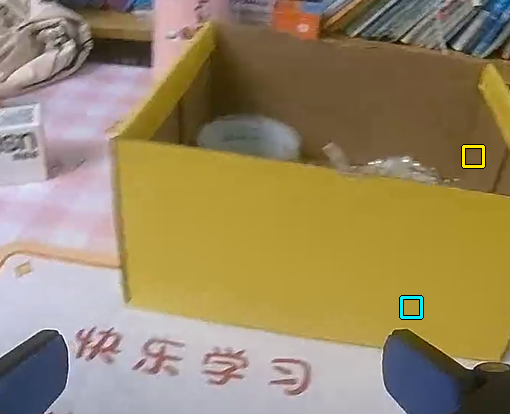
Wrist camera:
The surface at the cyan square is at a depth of 29.9 centimetres.
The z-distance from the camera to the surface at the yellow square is 43.9 centimetres.
